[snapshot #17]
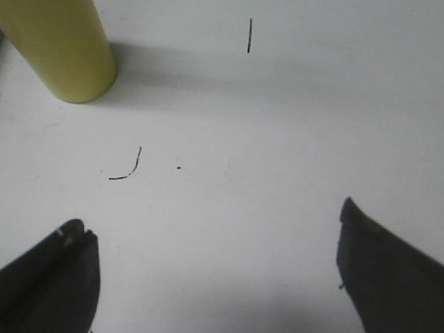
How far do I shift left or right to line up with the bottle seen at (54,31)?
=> 10.1 cm to the left to line up with the bottle seen at (54,31).
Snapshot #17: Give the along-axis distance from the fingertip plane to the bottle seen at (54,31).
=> Estimated 14.8 cm.
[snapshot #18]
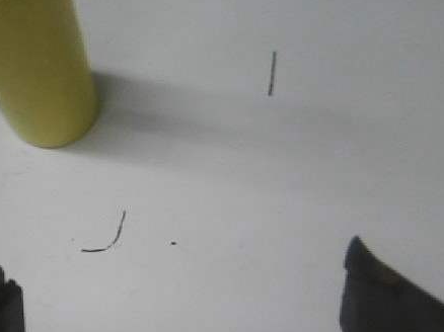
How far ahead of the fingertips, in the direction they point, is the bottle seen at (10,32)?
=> Around 12.7 cm forward.
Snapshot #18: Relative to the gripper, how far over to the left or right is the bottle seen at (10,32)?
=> 7.3 cm to the left or so.
